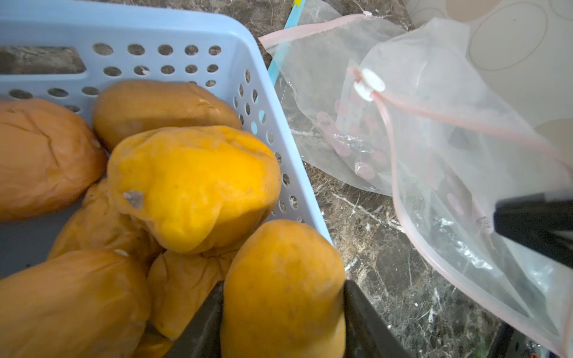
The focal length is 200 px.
(1) Which one is less deep in the scene, the spot at pixel (140, 255) or the spot at pixel (446, 16)? Reply in plain English.
Solution: Checking the spot at pixel (140, 255) against the spot at pixel (446, 16), the one with less depth is the spot at pixel (140, 255).
(2) What's the range from the camera to the light blue perforated basket near (155, 27) in centimetres? Reply in plain English.
Solution: From where the picture was taken, the light blue perforated basket near (155, 27) is about 10.8 centimeters away.
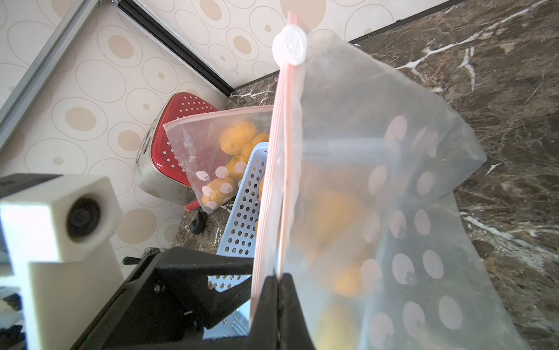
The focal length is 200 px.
(3) Which one is less deep in the scene, the white slider near (289, 45) or the spot at pixel (467, 72)? Reply in plain English.
Solution: Checking the white slider near (289, 45) against the spot at pixel (467, 72), the one with less depth is the white slider near (289, 45).
(4) What's the range from the camera to the spot at pixel (201, 147) in centimetres? Reply in plain English.
Solution: From where the picture was taken, the spot at pixel (201, 147) is about 36.1 centimeters away.
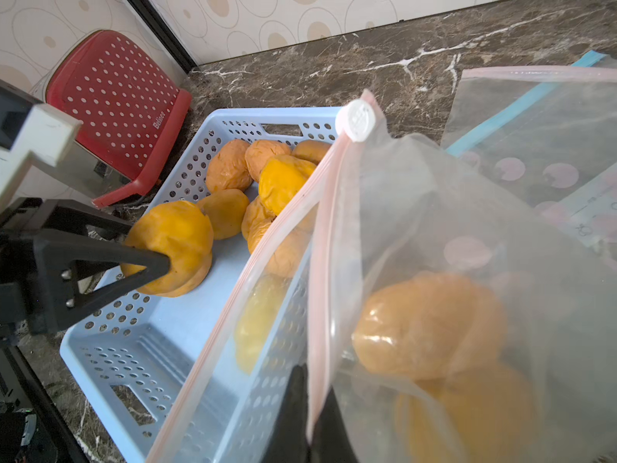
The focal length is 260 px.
(5) Which one is less deep in the scene, the spot at pixel (80, 164) or the spot at pixel (272, 371)? Reply in plain English.
Solution: Checking the spot at pixel (80, 164) against the spot at pixel (272, 371), the one with less depth is the spot at pixel (272, 371).
(6) What's the range from the camera to the spot at pixel (457, 60) in centimetres? Reply in plain English.
Solution: From where the picture was taken, the spot at pixel (457, 60) is about 34.6 centimeters away.
